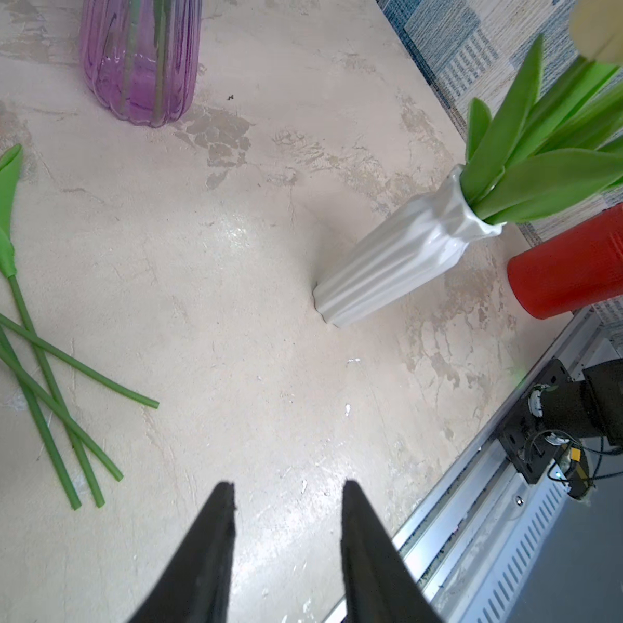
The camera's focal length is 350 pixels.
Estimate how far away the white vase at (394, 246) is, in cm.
27.2
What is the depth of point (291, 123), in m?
0.464
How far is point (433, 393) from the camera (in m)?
0.406
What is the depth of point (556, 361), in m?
0.528
